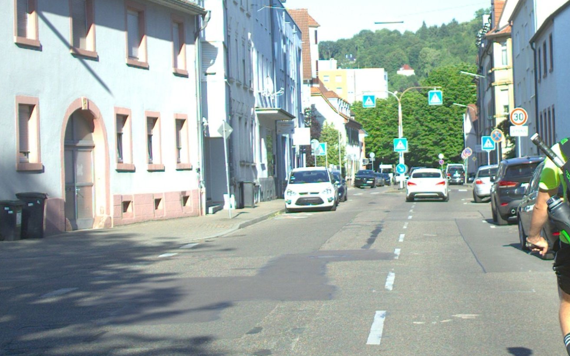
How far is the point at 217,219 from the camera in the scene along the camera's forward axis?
142ft

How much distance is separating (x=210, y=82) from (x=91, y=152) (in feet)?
31.9

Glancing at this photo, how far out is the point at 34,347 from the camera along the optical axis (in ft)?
44.5

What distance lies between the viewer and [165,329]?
48.1ft

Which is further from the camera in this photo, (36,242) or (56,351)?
(36,242)

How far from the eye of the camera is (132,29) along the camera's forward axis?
138 feet

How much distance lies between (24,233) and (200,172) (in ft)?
45.7

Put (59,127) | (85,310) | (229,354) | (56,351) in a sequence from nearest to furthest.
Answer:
(229,354) → (56,351) → (85,310) → (59,127)

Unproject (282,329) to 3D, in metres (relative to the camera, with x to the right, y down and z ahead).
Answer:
(-0.02, 1.41, 14.02)

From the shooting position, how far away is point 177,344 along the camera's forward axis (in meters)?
13.1

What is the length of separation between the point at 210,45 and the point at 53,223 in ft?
50.0

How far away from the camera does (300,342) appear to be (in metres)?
12.9

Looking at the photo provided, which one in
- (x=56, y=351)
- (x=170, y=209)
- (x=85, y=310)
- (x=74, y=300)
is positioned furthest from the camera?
(x=170, y=209)

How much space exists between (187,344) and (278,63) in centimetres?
5809

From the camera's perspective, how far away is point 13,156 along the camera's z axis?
3423 centimetres

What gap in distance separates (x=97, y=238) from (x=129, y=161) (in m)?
6.82

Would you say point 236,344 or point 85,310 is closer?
point 236,344

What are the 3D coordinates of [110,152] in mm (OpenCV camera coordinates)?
(-4741, -699, 40767)

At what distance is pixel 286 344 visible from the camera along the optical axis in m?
12.8

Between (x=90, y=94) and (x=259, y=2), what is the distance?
1015 inches

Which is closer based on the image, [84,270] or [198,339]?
[198,339]

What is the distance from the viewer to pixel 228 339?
13289 mm

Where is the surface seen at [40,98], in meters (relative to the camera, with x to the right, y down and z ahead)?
(-5.84, -1.89, 35.75)
